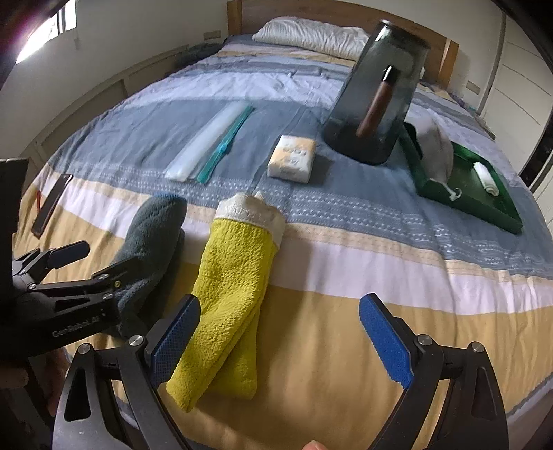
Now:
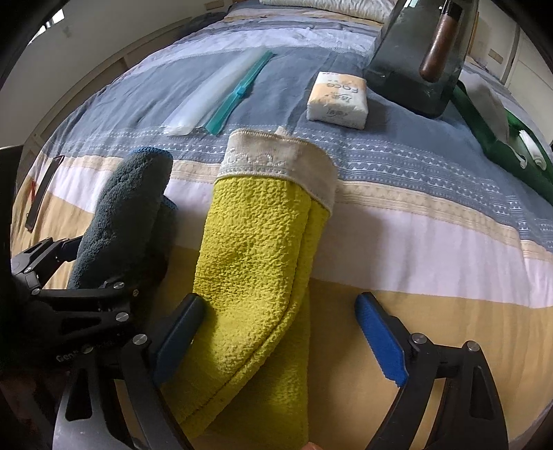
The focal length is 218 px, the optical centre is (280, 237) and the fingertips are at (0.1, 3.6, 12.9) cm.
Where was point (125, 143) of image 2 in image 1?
[133, 179]
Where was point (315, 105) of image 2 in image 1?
[272, 167]
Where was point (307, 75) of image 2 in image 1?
[275, 134]
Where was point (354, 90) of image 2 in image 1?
[302, 154]
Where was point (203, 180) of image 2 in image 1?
[195, 217]
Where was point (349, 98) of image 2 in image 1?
[297, 161]
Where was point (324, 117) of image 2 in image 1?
[279, 175]
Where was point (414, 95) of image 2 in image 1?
[360, 147]
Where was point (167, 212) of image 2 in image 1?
[181, 239]
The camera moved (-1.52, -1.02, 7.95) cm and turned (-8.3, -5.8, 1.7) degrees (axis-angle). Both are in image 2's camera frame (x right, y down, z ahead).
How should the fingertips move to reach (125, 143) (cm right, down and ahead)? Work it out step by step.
In image 1: (133, 179)
Lens distortion: too large to triangulate
Depth by eye ≈ 18.3 cm
Right of the camera ≈ -17.7 cm
Down from the camera ≈ -10.7 cm
Offset = (right, down, depth) - fingertips = (-17.7, -10.7, 18.3) - (0.1, 3.6, 12.9) = (-17.8, -14.3, 5.4) cm
If I closed now, would that point be between the fingertips? no
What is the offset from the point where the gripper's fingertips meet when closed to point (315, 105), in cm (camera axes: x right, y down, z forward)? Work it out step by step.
In image 1: (272, 167)
Lens distortion: too large to triangulate
Depth by eye ≈ 14.3 cm
Right of the camera ≈ 2.7 cm
Down from the camera ≈ -10.1 cm
Offset = (right, down, depth) - fingertips = (2.7, -10.1, 14.3) - (0.1, 3.6, 12.9) = (2.6, -13.7, 1.4) cm
If I closed now, would that point be between the fingertips? no
